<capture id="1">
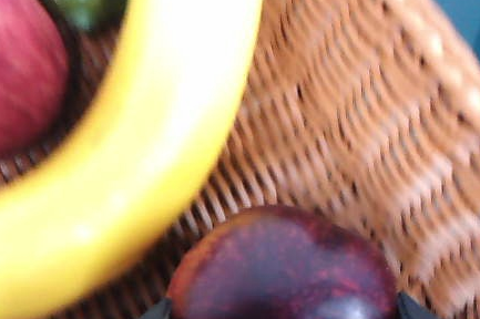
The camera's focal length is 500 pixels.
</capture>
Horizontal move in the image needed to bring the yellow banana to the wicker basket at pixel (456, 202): right.
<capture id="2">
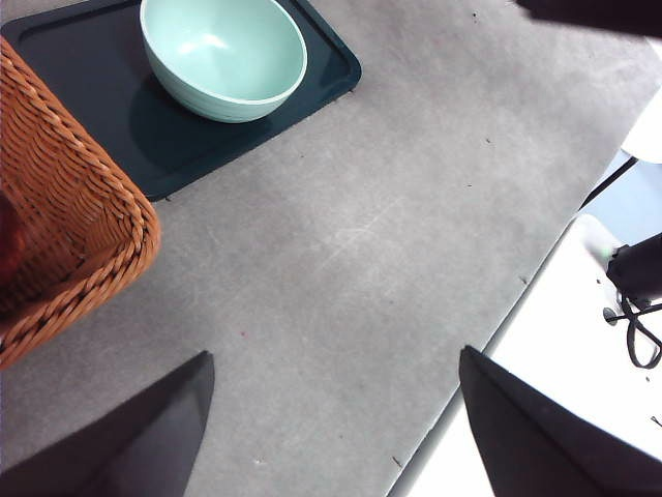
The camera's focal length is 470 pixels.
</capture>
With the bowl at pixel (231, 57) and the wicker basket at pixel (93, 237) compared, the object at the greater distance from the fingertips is the bowl.
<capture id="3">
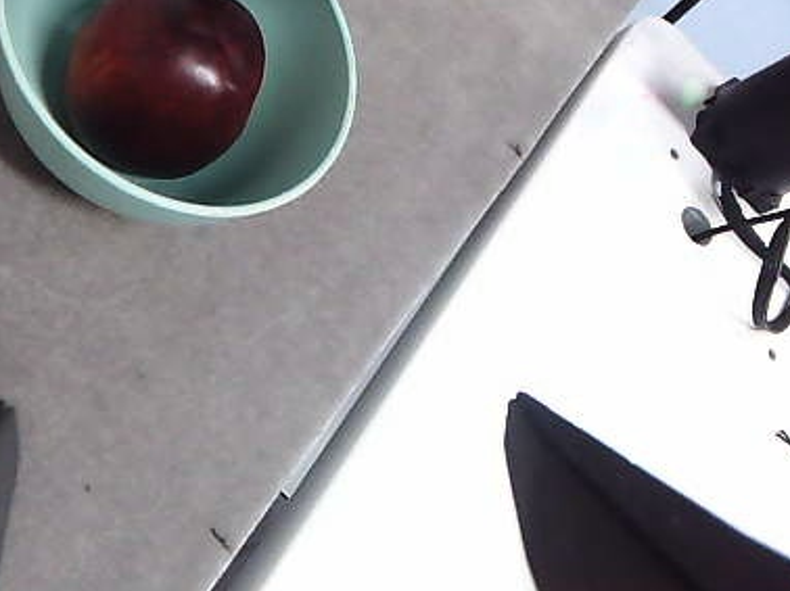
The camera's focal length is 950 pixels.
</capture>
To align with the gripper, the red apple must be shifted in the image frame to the right.
